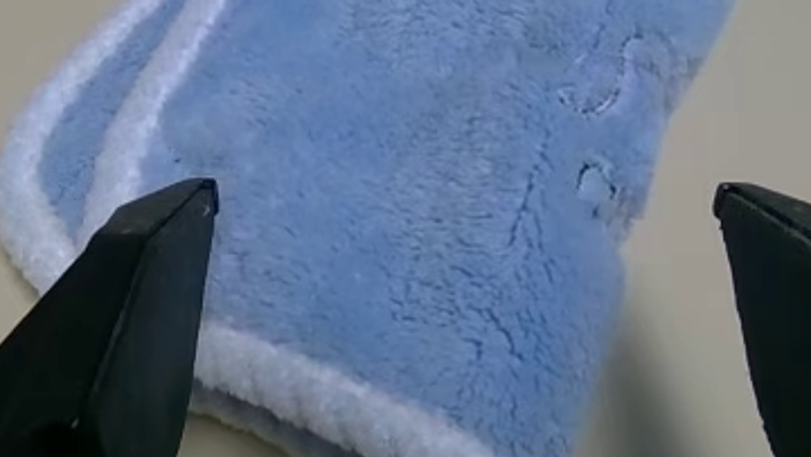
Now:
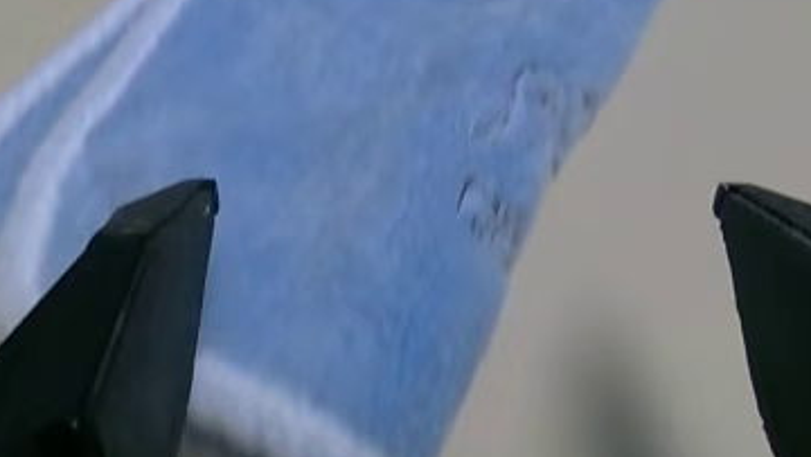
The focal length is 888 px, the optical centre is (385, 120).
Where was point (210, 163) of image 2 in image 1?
[298, 142]
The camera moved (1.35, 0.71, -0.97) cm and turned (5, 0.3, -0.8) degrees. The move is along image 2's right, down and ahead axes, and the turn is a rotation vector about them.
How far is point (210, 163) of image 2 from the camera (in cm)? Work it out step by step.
Same point in image 1: (298, 142)
Lens distortion: small
With the camera's turn undone = (298, 142) rotated by (-5, -0.3, 0.8) degrees = (292, 219)
Shift in x = 292 − 210 = 82 px
Pixels from centre = 292 − 385 = -93 px
Depth = (focal length × move right − pixels from centre × move ahead) ÷ shift = (888 × 1.35 − (-93) × (-0.97)) ÷ 82 = (1198.8 − 90.21) ÷ 82 = 1108.59 ÷ 82 = 13.5 cm
